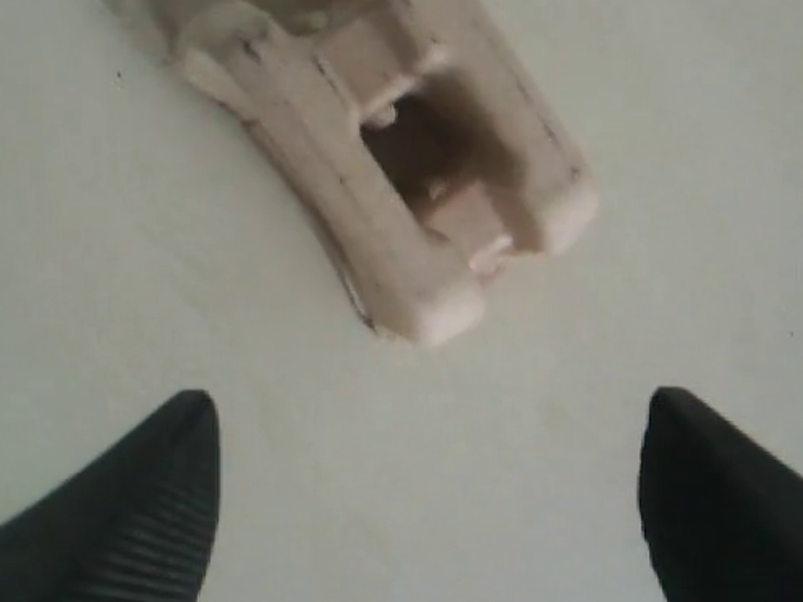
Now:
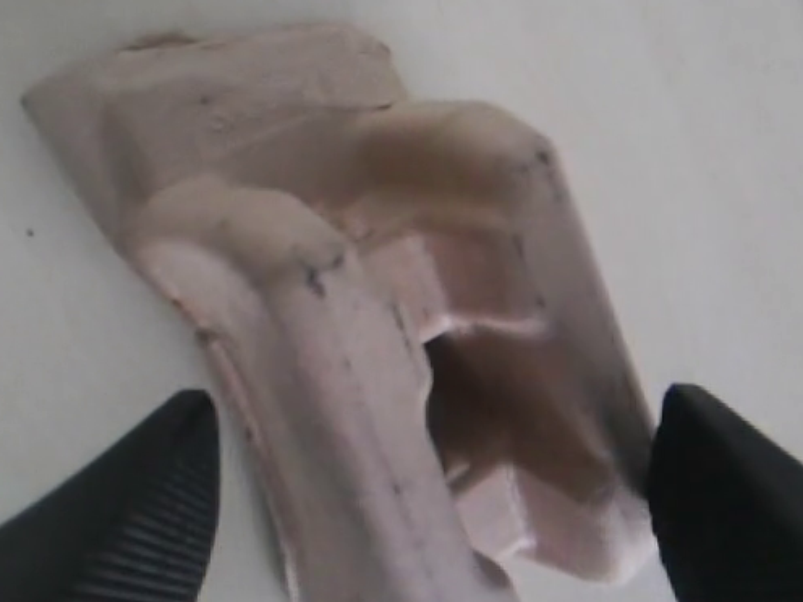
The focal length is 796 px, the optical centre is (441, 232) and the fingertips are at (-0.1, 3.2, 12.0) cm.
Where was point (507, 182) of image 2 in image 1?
out of view
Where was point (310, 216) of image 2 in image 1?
[254, 10]
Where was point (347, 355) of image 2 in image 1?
[285, 96]
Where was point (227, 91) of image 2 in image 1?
out of view
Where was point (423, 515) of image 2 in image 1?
[367, 197]
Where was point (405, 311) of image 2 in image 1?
[325, 62]
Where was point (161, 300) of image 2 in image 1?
[210, 103]
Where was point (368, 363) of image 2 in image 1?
[302, 100]
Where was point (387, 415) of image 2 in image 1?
[324, 132]
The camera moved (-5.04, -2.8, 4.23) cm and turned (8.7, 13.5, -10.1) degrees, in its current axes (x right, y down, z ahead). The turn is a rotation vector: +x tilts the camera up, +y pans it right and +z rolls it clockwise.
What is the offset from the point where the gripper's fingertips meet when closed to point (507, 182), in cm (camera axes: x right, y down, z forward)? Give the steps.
In image 1: out of view, so can't triangulate
Estimated depth ≈ 11.5 cm
Right of the camera = (x - centre x) × depth / focal length = (507 - 441) × 11.5 / 796 = 1.0 cm
Down from the camera = (y - centre y) × depth / focal length = (182 - 232) × 11.5 / 796 = -0.7 cm
Offset = (right, down, depth) - fingertips = (1.0, -0.7, 11.5) - (-0.1, 3.2, 12.0) = (1.1, -3.9, -0.5) cm
Would closing now pinch that exact spot? no
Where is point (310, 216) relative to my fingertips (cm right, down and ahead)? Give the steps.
In image 1: (254, 10)
Lens distortion: small
Corrected for the turn = (254, 10) rotated by (-8.7, -13.5, 10.1) degrees = (87, 76)
Shift in x = 87 - 310 = -223 px
Pixels from centre = 87 - 441 = -354 px
Depth = (focal length × move right - pixels from centre × move ahead) / shift = (796 × (-5.04) - (-354) × 4.23) / (-223) = (-4011.84 - (-1497.42)) / (-223) = -2514.42 / (-223) = 11.3 cm
Right of the camera = (x - centre x) × depth / focal length = (310 - 441) × 11.3 / 796 = -1.9 cm
Down from the camera = (y - centre y) × depth / focal length = (216 - 232) × 11.3 / 796 = -0.2 cm
Offset = (right, down, depth) - fingertips = (-1.9, -0.2, 11.3) - (-0.1, 3.2, 12.0) = (-1.8, -3.4, -0.7) cm
Would closing now pinch that exact spot? no
